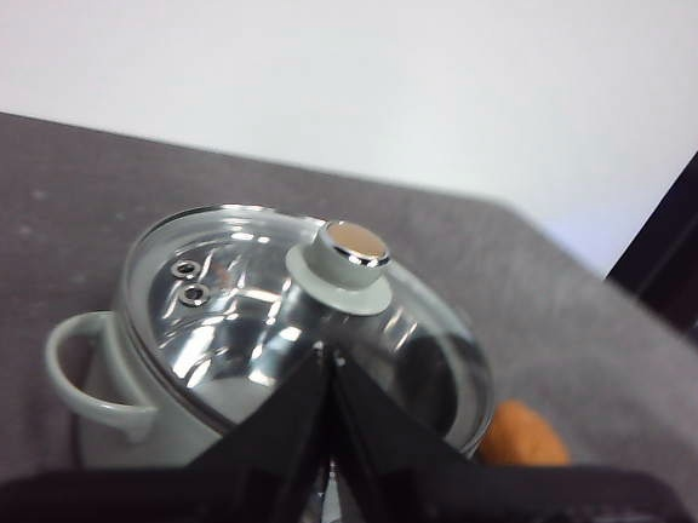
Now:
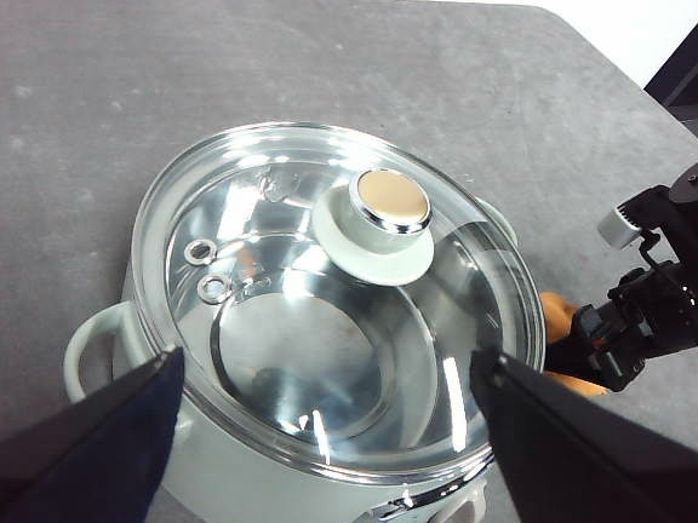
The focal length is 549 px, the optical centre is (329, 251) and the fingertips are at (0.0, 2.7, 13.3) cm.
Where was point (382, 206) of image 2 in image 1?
[348, 246]
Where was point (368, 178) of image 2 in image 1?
[337, 227]
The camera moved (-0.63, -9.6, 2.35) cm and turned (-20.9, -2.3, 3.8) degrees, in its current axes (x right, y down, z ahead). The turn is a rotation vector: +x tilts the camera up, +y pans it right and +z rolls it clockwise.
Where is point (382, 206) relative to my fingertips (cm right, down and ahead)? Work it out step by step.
Match in image 1: (348, 246)
Lens distortion: small
Corrected for the turn = (348, 246) rotated by (20.9, 2.3, -3.8) degrees = (365, 33)
Parallax in y = 33 - 206 = -173 px
Pixels from centre = 33 - 251 = -218 px
Depth = (focal length * move down - pixels from centre * move ahead) / parallax = (549 * (-9.6) - (-218) * 2.35) / (-173) = (-5270.4 - (-512.3)) / (-173) = -4758.1 / (-173) = 27.5 cm
Right of the camera = (x - centre x) * depth / focal length = (382 - 329) * 27.5 / 549 = 2.7 cm
Down from the camera = (y - centre y) * depth / focal length = (206 - 251) * 27.5 / 549 = -2.3 cm
Offset = (right, down, depth) - fingertips = (2.7, -2.3, 27.5) - (0.0, 2.7, 13.3) = (2.7, -5.0, 14.2) cm
If I closed now, would that point be between the fingertips? no
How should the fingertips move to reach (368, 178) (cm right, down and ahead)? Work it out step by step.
Match in image 1: (337, 227)
Lens distortion: small
Corrected for the turn = (337, 227) rotated by (20.9, 2.3, -3.8) degrees = (352, 12)
Parallax in y = 12 - 178 = -166 px
Pixels from centre = 12 - 251 = -239 px
Depth = (focal length * move down - pixels from centre * move ahead) / parallax = (549 * (-9.6) - (-239) * 2.35) / (-166) = (-5270.4 - (-561.65)) / (-166) = -4708.75 / (-166) = 28.4 cm
Right of the camera = (x - centre x) * depth / focal length = (368 - 329) * 28.4 / 549 = 2.0 cm
Down from the camera = (y - centre y) * depth / focal length = (178 - 251) * 28.4 / 549 = -3.8 cm
Offset = (right, down, depth) - fingertips = (2.0, -3.8, 28.4) - (0.0, 2.7, 13.3) = (2.0, -6.5, 15.1) cm
If I closed now, would that point be between the fingertips? no
